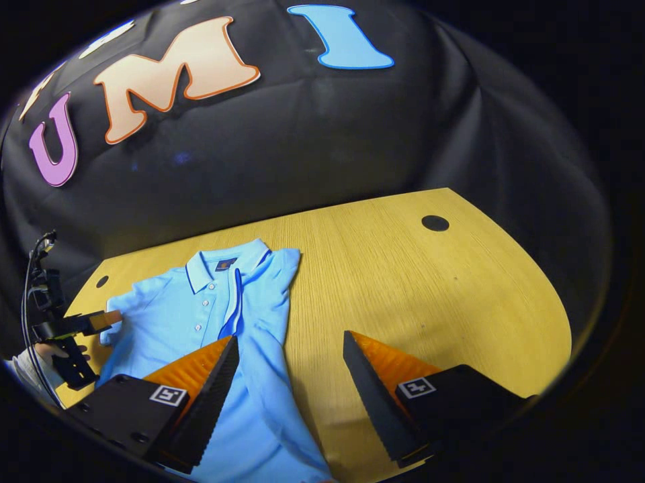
Measure the straight-line distance from the shirt at (173,322) to the spot at pixel (353,108). 54.4 centimeters
What distance is the spot at pixel (353,108) from the camera at? 35.6 centimeters
Which lies at the greater depth: the shirt at (173,322) or the spot at pixel (228,182)? The spot at pixel (228,182)
Tell me which of the spot at pixel (338,109) and the spot at pixel (369,302) sits nearer to the lens. The spot at pixel (369,302)
I'd like to know the distance between the spot at pixel (228,182) and the spot at pixel (238,180). 2.1 centimeters
distance from camera to the spot at pixel (238,180)? 39.9 centimeters
Give me the range from the camera to the spot at pixel (109,274). 35.1 centimeters
